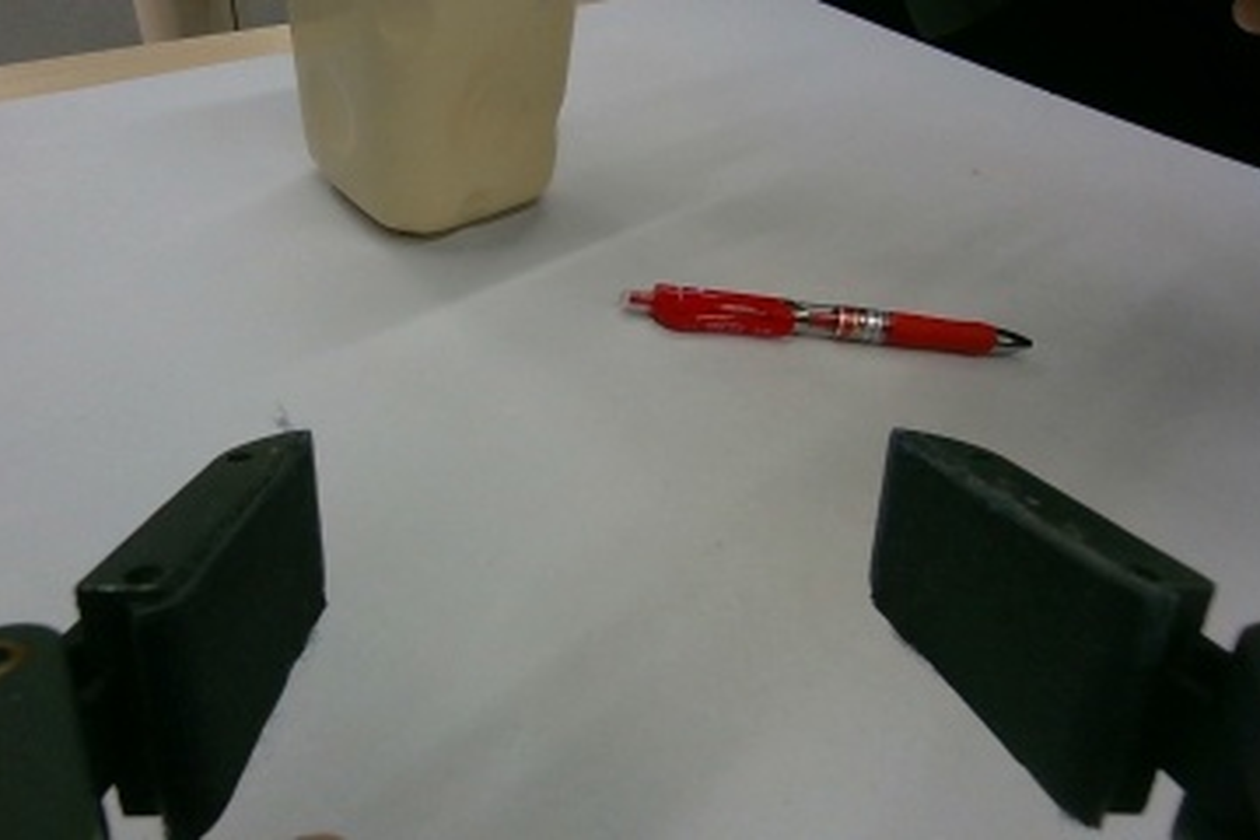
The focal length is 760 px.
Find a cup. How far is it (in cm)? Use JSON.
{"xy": [432, 106], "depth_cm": 25.1}
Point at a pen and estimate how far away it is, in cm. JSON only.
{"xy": [820, 316], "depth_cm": 27.1}
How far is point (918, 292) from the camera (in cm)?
30.6
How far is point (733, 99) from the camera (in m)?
0.429
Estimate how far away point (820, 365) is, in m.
0.265
